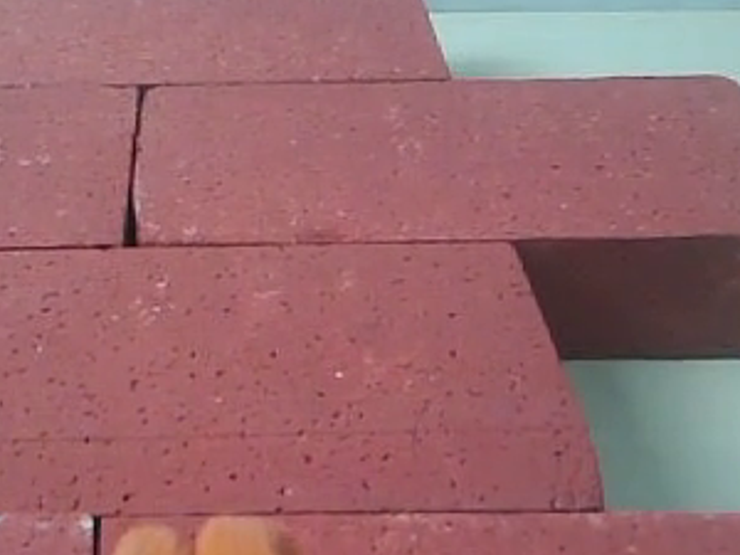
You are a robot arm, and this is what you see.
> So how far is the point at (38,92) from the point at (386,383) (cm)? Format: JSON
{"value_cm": 21.8}
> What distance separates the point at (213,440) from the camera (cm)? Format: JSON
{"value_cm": 31.3}
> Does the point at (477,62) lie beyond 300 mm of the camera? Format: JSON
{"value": true}
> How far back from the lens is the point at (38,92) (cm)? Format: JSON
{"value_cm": 47.3}
